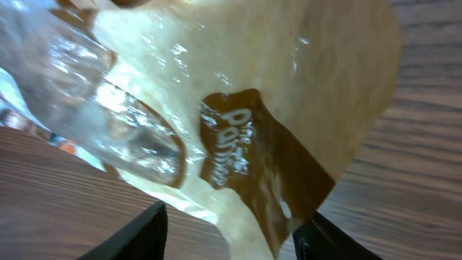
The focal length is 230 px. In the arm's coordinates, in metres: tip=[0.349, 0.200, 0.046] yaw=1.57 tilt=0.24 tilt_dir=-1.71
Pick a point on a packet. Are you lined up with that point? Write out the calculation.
Packet: pixel (220, 96)
Going straight down, the gripper lands at: (250, 153)
Error right in the picture ≈ -0.017 m
Error up in the picture ≈ 0.035 m
Picture right, in the arm's axes = (cos(yaw), sin(yaw)) = (cos(1.57), sin(1.57)) = (0.001, 1.000)
Picture up, in the arm's axes = (-sin(yaw), cos(yaw)) = (-1.000, 0.001)
Move = error right * picture right + error up * picture up = -0.017 * (0.001, 1.000) + 0.035 * (-1.000, 0.001) = (-0.035, -0.017) m
Goal = tip + move = (0.349, 0.200) + (-0.035, -0.017) = (0.314, 0.183) m
Length of the move = sqrt((-0.035)^2 + (-0.017)^2) = 0.039 m
Lined up (within 0.02 m)? 0.039 >= 0.02, so no
